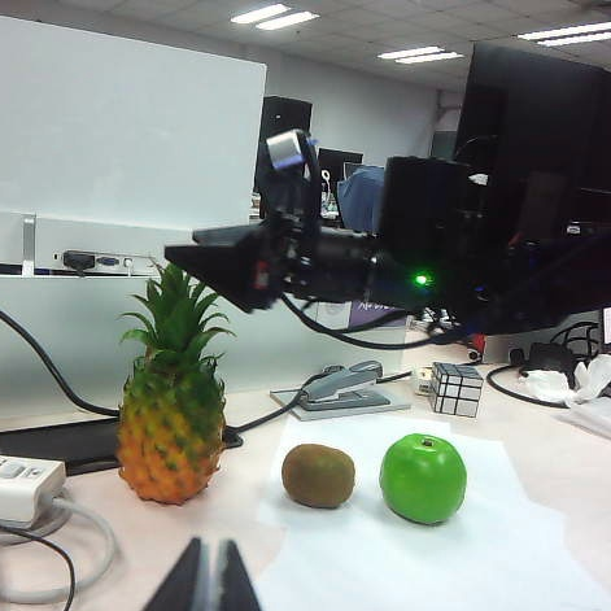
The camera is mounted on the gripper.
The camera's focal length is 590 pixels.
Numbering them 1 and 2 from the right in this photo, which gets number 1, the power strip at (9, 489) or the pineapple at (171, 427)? the pineapple
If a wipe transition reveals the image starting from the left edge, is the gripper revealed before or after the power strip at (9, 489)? after
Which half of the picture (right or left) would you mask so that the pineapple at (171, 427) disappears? left
